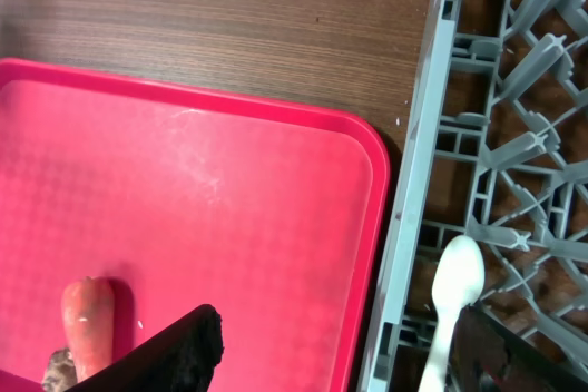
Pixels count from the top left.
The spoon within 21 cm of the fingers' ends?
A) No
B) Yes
B
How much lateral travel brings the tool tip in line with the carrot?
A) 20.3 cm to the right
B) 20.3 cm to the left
B
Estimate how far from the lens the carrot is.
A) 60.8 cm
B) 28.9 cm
B
